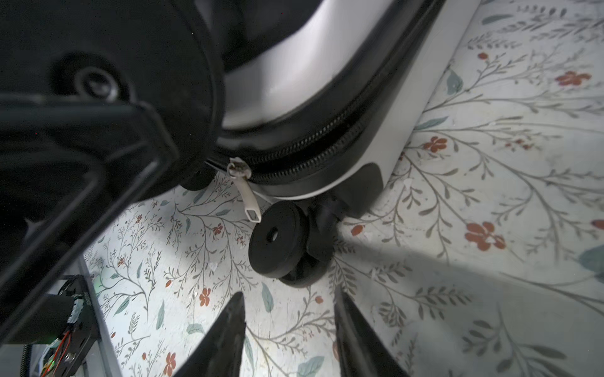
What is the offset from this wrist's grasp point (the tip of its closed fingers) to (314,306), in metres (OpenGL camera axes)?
(0.020, -0.040, -0.073)

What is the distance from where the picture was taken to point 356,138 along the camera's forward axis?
0.099 m

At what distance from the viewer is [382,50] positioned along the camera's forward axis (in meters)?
0.091

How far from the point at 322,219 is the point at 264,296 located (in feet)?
0.304

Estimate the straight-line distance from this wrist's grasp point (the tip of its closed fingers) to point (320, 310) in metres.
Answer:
0.084

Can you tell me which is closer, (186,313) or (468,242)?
(468,242)

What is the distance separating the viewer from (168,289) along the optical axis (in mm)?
269

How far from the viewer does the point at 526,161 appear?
14.0 centimetres

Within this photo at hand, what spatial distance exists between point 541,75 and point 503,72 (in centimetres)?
2.2

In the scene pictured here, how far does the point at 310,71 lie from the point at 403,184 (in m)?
0.136

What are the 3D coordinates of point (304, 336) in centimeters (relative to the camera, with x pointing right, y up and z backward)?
(1.1, -10.9, -16.0)

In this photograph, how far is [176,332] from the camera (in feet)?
0.746

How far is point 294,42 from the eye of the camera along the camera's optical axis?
7.4cm

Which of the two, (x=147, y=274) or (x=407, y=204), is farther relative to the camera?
(x=147, y=274)

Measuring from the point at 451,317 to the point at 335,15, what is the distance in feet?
0.520

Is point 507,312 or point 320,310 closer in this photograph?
point 507,312

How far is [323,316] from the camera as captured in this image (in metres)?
0.160

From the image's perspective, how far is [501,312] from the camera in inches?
4.51

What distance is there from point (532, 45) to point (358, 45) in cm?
20.4

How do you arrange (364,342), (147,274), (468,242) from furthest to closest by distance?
(147,274) → (468,242) → (364,342)

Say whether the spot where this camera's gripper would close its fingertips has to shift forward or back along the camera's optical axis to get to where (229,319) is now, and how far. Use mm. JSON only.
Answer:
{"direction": "back", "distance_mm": 19}

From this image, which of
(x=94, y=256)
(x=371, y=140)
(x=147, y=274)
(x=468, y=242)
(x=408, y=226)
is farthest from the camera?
(x=94, y=256)

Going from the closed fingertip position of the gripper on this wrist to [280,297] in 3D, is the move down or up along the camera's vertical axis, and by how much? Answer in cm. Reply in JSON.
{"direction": "down", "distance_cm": 4.3}

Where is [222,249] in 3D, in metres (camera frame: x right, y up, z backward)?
(-0.081, -0.073, -0.252)

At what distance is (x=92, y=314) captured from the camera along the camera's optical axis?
32.6 centimetres

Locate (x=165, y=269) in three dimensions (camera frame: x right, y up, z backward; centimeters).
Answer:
(-17.1, -11.1, -29.1)

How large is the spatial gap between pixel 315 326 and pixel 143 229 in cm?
36.1
